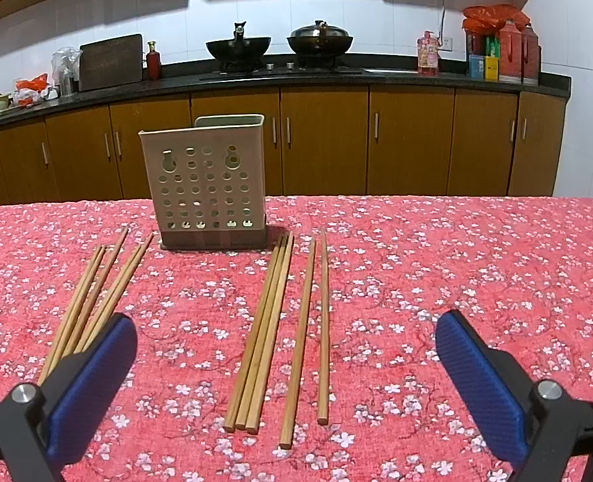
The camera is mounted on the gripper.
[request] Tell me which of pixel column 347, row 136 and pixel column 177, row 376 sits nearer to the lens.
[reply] Pixel column 177, row 376.
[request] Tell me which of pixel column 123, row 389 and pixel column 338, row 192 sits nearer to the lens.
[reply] Pixel column 123, row 389.
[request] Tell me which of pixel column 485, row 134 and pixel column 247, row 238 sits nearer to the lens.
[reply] Pixel column 247, row 238.
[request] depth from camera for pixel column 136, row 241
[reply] About 429 mm.
